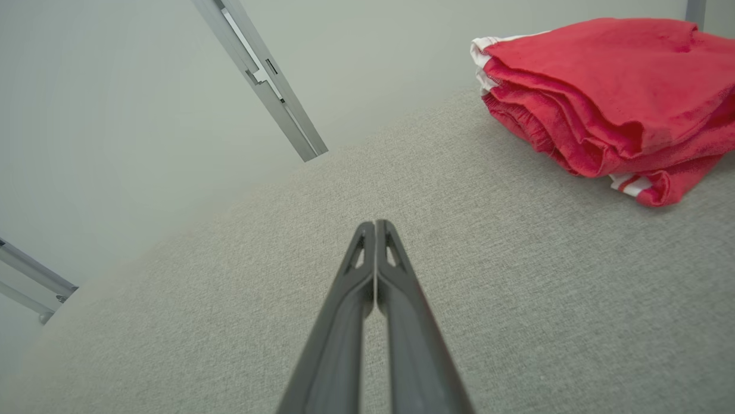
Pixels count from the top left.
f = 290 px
distance between the point at (663, 283) and the stacked red garment located at (615, 93): 11cm.
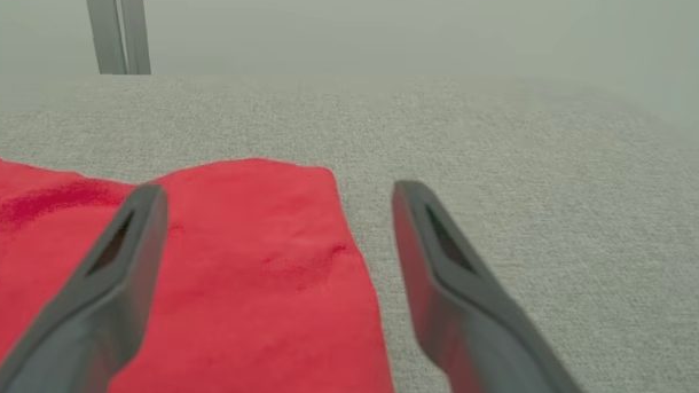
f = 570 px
distance between the point at (617, 16) and the point at (675, 202): 55cm.
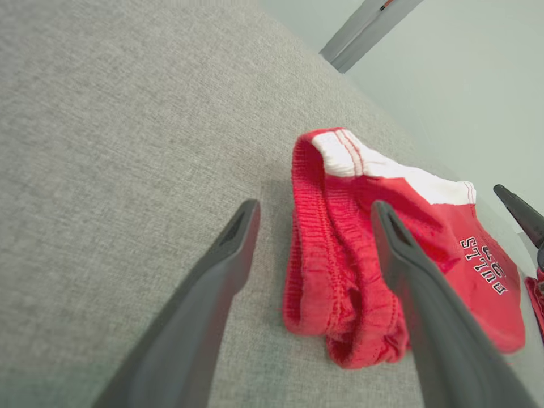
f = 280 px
distance between the point at (321, 373) and the point at (426, 326): 10cm.
